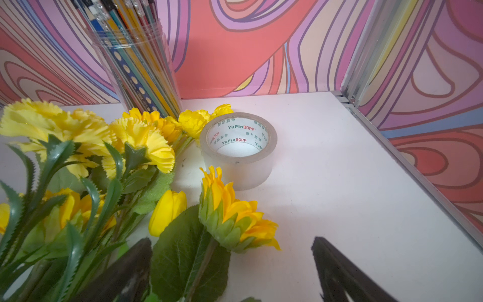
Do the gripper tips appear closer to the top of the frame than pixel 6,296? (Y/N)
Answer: Y.
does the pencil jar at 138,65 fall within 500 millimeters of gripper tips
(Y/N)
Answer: Y
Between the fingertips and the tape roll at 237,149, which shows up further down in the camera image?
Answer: The fingertips are further down in the camera image.
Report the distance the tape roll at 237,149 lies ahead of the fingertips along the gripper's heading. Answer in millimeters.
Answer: I'd say 172 millimeters.
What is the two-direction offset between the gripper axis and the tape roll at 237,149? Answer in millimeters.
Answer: Move the gripper 4 millimeters right and 27 millimeters down.
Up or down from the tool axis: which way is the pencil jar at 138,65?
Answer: Go up.
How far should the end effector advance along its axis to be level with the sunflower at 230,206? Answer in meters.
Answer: The sunflower at 230,206 is 0.035 meters ahead.
